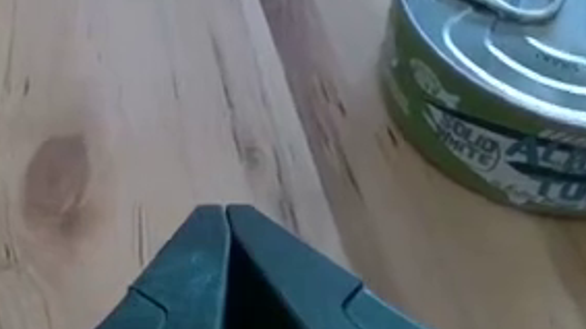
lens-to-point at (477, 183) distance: 170 mm.
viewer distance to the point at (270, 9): 209 mm.
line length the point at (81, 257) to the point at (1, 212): 25 mm.
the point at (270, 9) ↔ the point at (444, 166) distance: 74 mm.
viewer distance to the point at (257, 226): 97 mm.
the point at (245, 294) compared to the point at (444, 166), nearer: The point at (245, 294).
